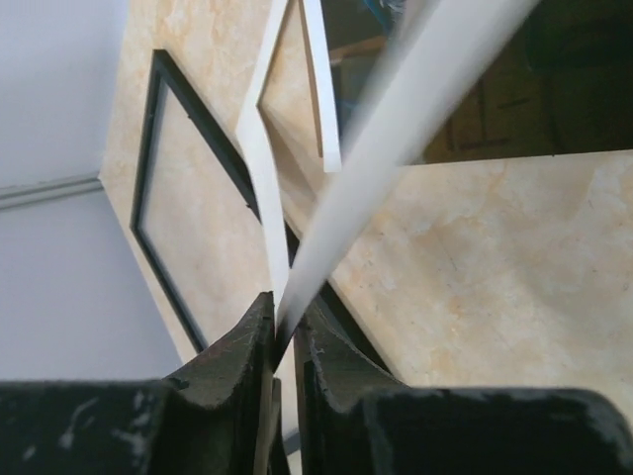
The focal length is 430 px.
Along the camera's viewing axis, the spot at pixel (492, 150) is 239 mm out.
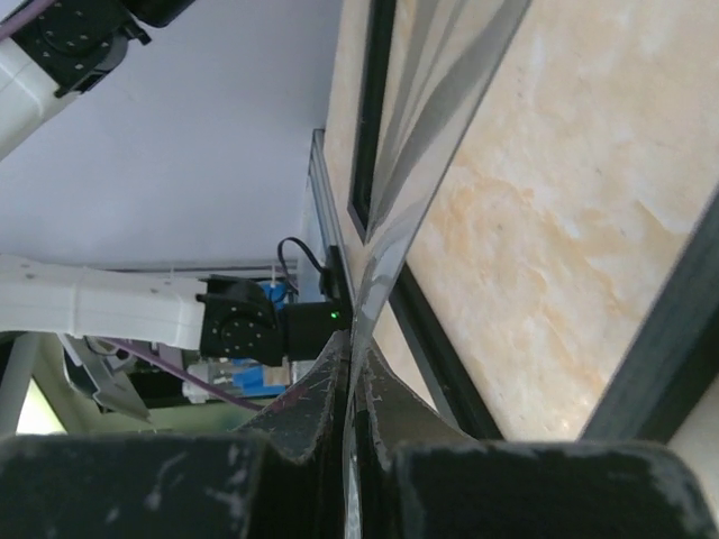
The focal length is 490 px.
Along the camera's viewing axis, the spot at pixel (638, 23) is 142 mm out.
